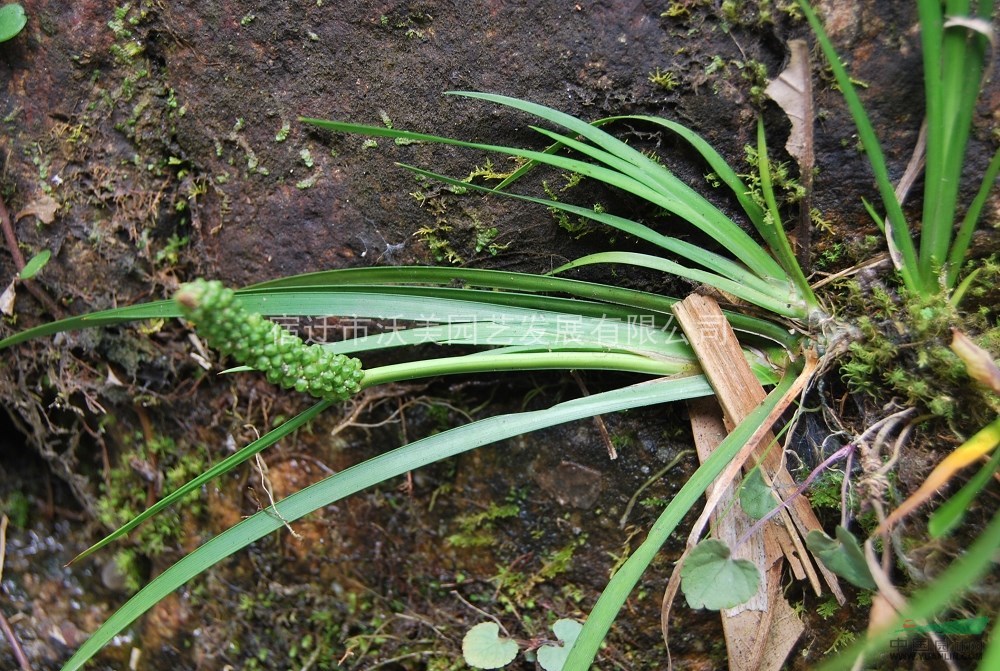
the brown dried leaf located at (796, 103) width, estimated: 12mm
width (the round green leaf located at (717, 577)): 21mm
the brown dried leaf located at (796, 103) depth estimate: 266mm
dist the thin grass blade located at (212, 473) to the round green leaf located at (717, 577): 144mm
